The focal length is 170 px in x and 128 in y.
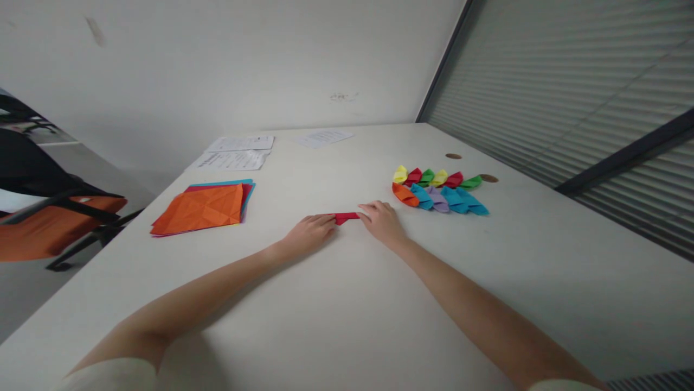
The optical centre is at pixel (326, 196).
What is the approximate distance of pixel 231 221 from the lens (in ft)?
1.399

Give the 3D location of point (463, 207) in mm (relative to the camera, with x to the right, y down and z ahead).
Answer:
(347, 38, 435)

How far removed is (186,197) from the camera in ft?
1.661

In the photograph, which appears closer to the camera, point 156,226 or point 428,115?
point 156,226

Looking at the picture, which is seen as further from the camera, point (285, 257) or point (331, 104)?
point (331, 104)

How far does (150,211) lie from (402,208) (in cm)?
67.6

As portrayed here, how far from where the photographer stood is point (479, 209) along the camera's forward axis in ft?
1.403

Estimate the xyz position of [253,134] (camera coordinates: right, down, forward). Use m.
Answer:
(-0.383, -0.424, 0.896)

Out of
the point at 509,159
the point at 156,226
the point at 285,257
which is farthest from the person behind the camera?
the point at 509,159

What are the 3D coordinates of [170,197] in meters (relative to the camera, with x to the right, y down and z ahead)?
(-0.464, 0.006, 0.509)

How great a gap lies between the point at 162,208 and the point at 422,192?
72.4 cm

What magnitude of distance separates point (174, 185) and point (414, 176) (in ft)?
2.542

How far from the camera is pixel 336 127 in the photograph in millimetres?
981

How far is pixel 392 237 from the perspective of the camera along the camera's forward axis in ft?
1.128

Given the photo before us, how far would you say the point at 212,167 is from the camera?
64.6 cm

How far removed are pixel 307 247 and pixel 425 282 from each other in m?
0.219

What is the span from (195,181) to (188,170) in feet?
0.386

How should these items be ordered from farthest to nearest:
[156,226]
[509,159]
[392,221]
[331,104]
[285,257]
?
[331,104]
[509,159]
[156,226]
[392,221]
[285,257]

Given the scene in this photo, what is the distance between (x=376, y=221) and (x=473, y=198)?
0.302 meters

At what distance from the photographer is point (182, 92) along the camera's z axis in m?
0.865

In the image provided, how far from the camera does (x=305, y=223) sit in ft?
1.207

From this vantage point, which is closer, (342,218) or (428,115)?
(342,218)

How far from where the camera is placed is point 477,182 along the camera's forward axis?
0.510 metres
